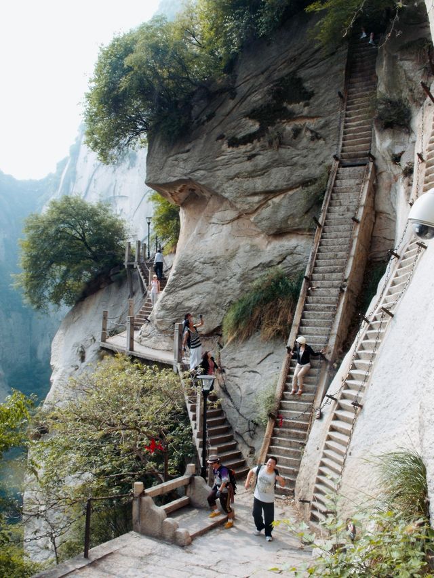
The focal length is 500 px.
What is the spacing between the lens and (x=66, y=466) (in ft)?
38.8

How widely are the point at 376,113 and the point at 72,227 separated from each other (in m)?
18.7

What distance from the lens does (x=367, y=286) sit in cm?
1307

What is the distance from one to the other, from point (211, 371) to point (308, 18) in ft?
40.2

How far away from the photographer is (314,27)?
49.9ft

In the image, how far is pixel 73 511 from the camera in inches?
555

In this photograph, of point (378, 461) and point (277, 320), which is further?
point (277, 320)

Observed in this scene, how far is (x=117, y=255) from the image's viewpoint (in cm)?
2744

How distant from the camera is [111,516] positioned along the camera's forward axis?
13258mm

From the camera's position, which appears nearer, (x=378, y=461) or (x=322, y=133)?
(x=378, y=461)

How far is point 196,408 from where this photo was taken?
42.8 ft

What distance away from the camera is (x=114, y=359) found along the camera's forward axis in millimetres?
16188

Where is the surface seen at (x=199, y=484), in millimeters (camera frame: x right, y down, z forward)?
(-338, 3689, 9352)

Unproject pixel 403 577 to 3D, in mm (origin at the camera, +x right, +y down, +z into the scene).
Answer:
(1331, 2066, 3553)

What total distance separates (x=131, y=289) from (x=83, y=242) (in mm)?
4284

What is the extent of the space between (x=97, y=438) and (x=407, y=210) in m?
8.57

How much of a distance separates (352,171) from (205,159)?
17.7 ft

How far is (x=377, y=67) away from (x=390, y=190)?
356cm

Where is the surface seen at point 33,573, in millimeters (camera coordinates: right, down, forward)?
(-4526, 7027, 12258)

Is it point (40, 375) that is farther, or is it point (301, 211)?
point (40, 375)

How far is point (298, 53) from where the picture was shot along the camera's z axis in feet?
54.9

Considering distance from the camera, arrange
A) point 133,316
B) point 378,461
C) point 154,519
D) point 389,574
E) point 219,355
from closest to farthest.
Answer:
point 389,574 < point 378,461 < point 154,519 < point 219,355 < point 133,316

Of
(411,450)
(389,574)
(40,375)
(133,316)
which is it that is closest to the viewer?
(389,574)
